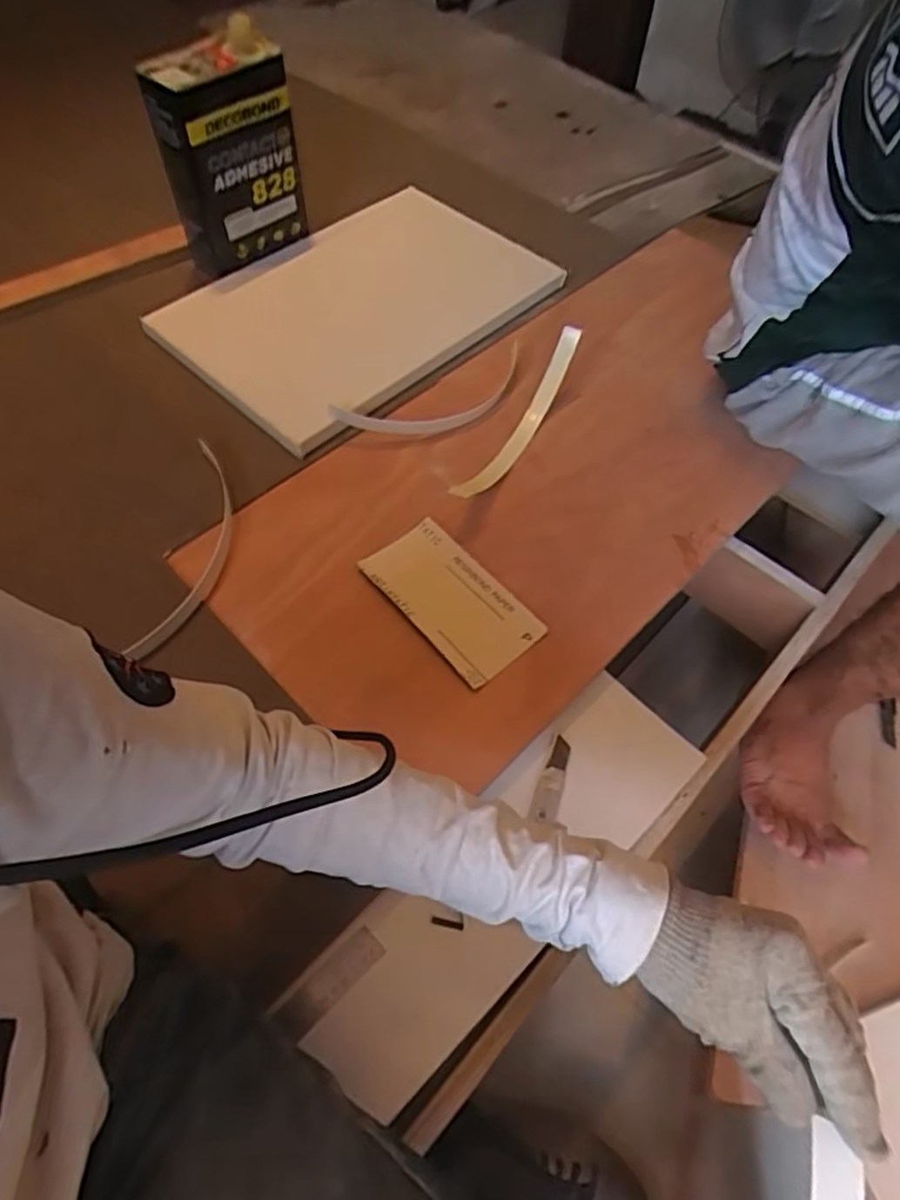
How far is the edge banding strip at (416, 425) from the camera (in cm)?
82.2
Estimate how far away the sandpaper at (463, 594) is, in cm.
68.8
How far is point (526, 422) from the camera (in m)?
0.761
